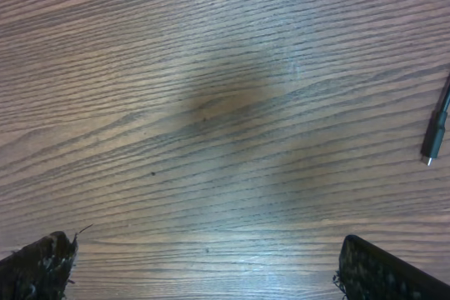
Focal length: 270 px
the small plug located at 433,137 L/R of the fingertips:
Right.
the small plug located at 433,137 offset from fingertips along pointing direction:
11.7cm.
